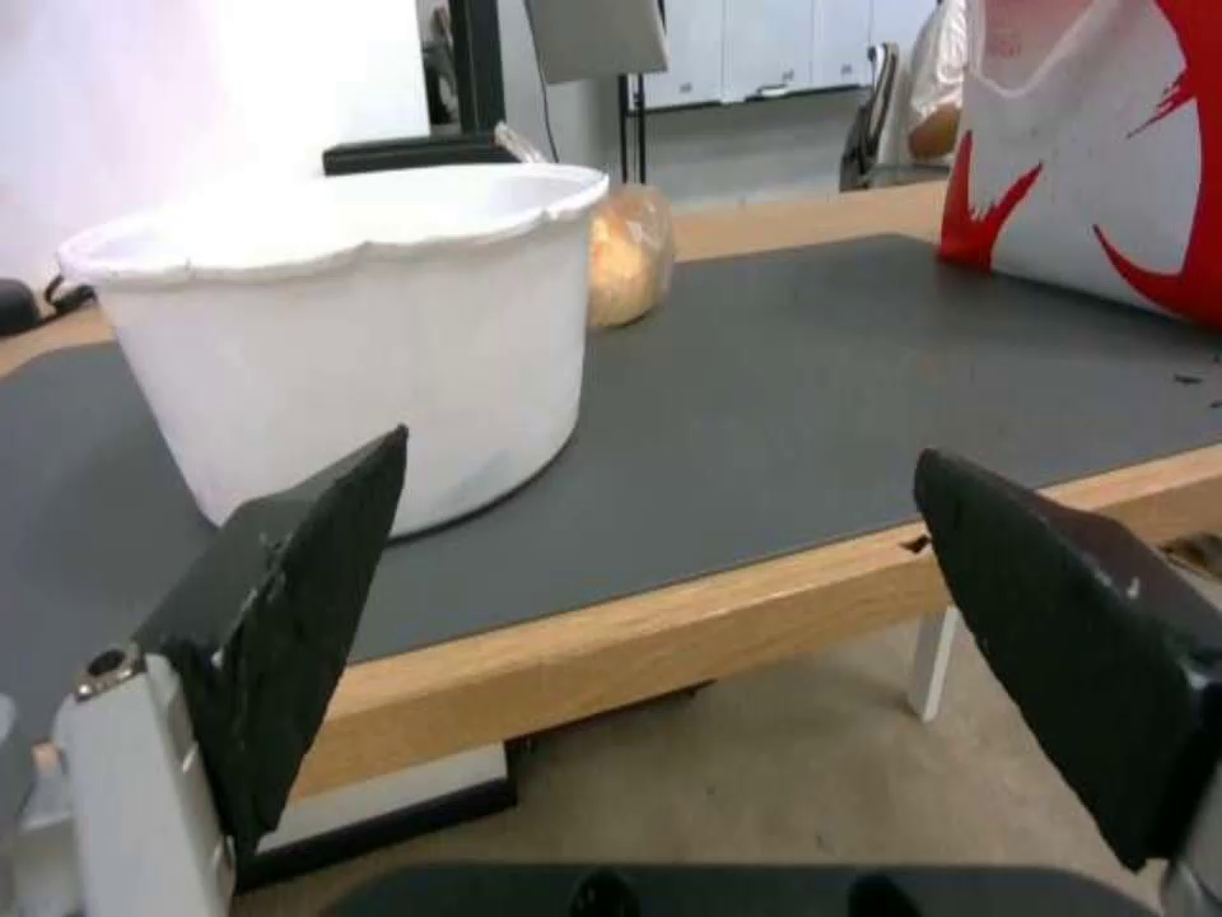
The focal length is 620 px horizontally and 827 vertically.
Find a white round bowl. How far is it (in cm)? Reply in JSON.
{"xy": [344, 330], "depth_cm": 21.4}
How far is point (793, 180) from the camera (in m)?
3.21
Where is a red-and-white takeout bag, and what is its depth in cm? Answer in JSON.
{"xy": [1095, 154], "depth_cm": 37.3}
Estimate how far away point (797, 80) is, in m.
2.93
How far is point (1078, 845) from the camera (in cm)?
96.1
